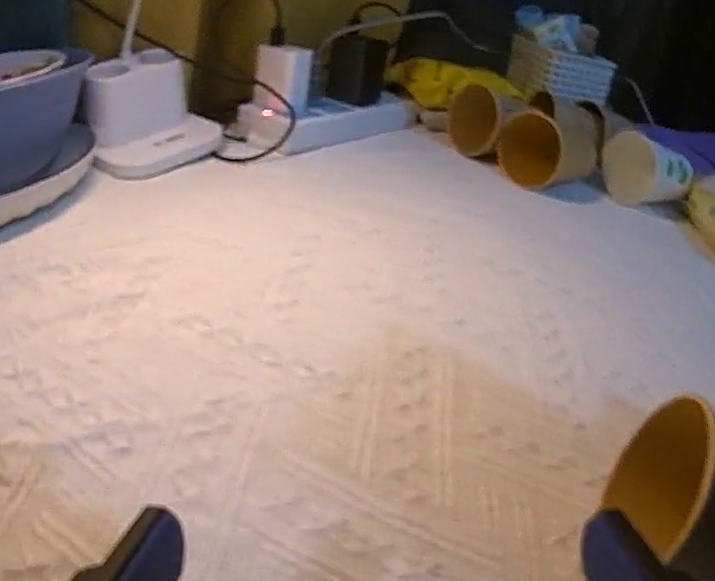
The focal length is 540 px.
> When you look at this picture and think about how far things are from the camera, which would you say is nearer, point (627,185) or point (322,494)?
Point (322,494)
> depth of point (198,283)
0.264 metres
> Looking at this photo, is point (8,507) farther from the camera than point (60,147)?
No
